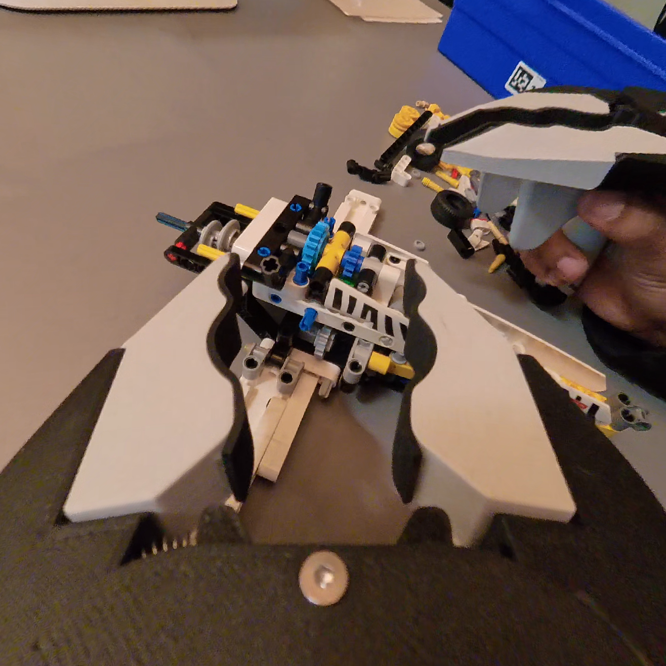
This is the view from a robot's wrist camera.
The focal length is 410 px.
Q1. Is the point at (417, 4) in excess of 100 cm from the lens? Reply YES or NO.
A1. NO

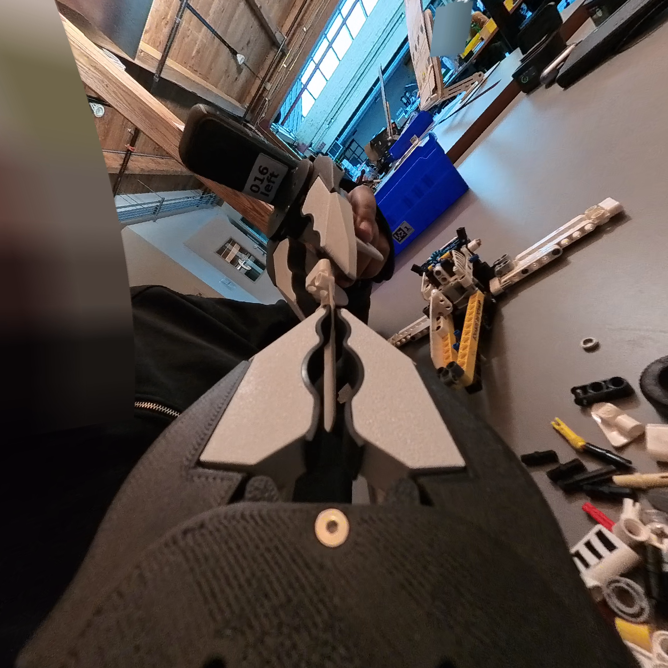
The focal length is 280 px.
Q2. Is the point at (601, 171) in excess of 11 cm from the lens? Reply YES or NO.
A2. YES

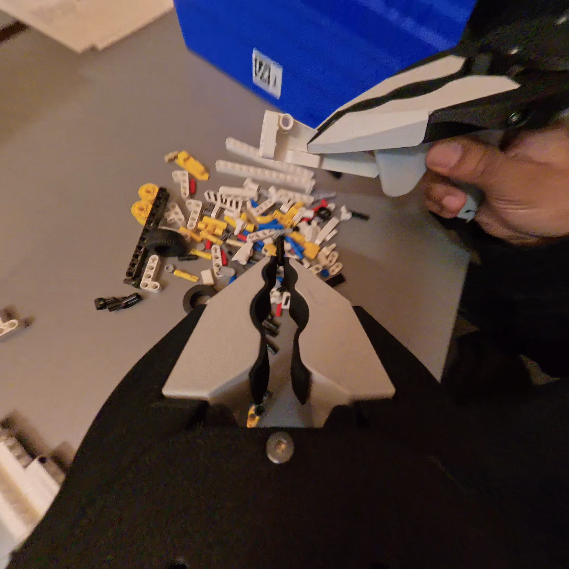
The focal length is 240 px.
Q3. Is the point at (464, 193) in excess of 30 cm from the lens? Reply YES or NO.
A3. NO

